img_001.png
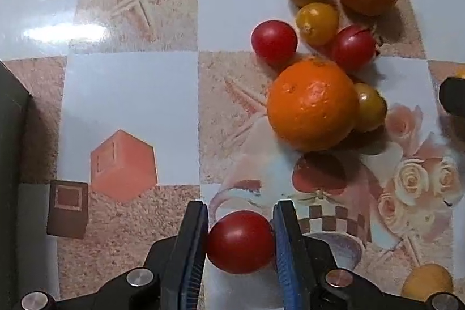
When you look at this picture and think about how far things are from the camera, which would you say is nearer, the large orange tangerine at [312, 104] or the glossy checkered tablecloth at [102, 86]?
The large orange tangerine

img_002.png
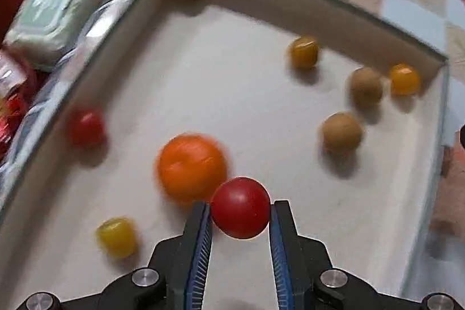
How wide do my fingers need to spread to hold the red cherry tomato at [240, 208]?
Around 21 millimeters

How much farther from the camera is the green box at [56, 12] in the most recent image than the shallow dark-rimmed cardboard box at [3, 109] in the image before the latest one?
262 millimeters

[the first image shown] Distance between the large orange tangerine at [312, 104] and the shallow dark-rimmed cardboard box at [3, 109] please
Around 128 millimeters

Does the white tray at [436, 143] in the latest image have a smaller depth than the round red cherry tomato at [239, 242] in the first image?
Nope

